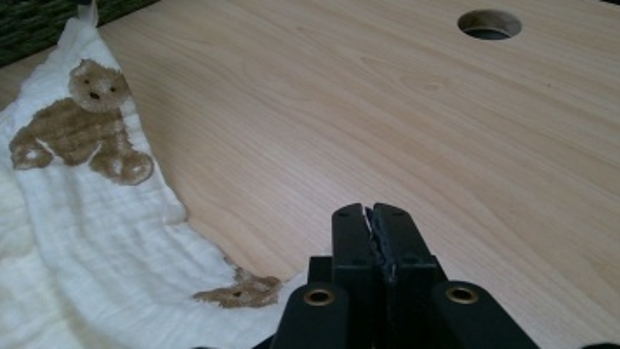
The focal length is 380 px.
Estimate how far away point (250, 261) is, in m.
0.183
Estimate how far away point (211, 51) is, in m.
0.305
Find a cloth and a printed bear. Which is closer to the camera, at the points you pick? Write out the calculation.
Cloth: pixel (92, 264), depth ≈ 17.2 cm
Printed bear: pixel (75, 131), depth ≈ 19.8 cm
Depths: 17.2 < 19.8
Closer: cloth
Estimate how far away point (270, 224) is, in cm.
19.6
